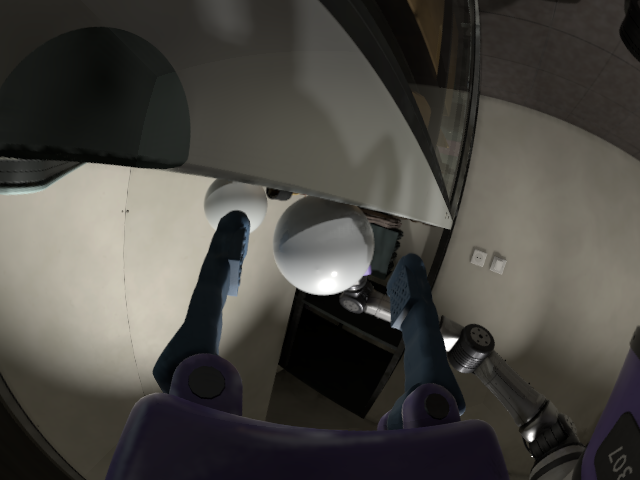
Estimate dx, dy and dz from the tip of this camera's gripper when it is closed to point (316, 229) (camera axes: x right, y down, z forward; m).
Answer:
(-0.004, -0.013, -0.021)

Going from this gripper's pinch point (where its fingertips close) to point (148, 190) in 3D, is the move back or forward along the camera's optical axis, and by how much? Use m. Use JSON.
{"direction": "forward", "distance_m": 0.282}

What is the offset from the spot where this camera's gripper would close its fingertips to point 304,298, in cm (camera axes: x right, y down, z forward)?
(-7.1, 25.0, 90.6)

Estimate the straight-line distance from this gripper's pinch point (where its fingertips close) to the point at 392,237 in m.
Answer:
0.943

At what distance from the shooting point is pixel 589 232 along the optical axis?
0.760 m

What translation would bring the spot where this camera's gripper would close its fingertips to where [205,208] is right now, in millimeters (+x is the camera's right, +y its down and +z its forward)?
(-139, -46, 129)

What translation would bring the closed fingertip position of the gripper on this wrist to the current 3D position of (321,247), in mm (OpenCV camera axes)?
(-1, -5, -22)

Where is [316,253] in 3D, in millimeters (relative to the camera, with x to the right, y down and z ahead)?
(-2, 6, 114)

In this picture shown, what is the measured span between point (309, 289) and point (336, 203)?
0.048m

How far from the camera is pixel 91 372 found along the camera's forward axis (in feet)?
1.138

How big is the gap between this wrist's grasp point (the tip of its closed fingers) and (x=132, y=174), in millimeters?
475

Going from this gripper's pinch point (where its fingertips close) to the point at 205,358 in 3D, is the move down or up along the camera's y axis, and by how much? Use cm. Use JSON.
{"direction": "down", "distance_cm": 2.2}

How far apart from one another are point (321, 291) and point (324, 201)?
0.048 meters

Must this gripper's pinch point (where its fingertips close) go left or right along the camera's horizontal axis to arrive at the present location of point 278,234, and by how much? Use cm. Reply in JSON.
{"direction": "left", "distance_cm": 2.4}

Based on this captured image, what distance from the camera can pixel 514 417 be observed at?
28.9cm

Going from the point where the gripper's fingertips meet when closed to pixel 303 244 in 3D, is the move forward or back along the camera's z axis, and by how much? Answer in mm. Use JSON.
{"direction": "back", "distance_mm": 21}

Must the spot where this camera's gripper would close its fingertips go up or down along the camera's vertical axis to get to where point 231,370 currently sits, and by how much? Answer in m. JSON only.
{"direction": "down", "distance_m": 0.025}

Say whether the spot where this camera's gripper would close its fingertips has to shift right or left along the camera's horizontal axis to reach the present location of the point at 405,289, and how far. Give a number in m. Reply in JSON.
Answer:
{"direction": "right", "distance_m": 0.040}

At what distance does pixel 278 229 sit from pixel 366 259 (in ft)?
0.162

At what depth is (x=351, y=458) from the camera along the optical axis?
0.030 m
